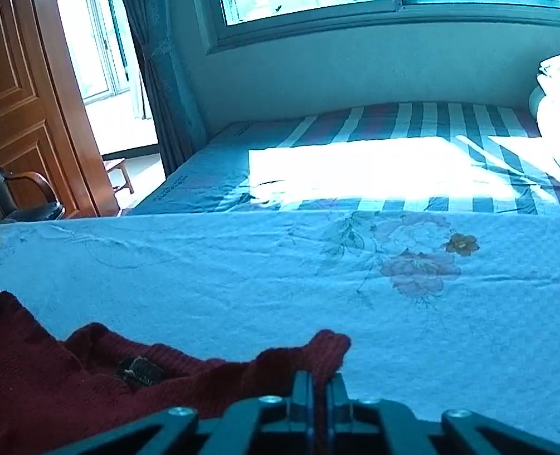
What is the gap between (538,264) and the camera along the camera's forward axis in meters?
0.272

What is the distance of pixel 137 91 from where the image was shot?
3.754 m

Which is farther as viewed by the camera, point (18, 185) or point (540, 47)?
point (18, 185)

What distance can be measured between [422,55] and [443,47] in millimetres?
98

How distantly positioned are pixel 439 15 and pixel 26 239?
1.655 metres

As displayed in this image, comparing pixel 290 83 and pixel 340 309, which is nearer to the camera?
pixel 340 309

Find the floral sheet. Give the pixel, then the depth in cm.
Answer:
[496, 306], 24.6 cm

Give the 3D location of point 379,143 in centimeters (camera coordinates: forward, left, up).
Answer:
(132.7, -32.0, 28.3)

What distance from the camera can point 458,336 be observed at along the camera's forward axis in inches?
9.16

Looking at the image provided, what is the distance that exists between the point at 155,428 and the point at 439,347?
19.8 centimetres

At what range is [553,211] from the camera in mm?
784

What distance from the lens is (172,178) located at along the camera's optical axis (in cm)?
143.0

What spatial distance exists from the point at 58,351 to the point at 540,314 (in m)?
0.340

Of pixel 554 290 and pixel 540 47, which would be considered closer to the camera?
pixel 554 290

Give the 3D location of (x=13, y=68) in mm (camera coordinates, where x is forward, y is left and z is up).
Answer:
(1975, 1596, 1002)

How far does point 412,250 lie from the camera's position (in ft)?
1.066

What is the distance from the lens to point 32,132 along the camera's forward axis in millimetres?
2152

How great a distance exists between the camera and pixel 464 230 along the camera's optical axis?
336 millimetres
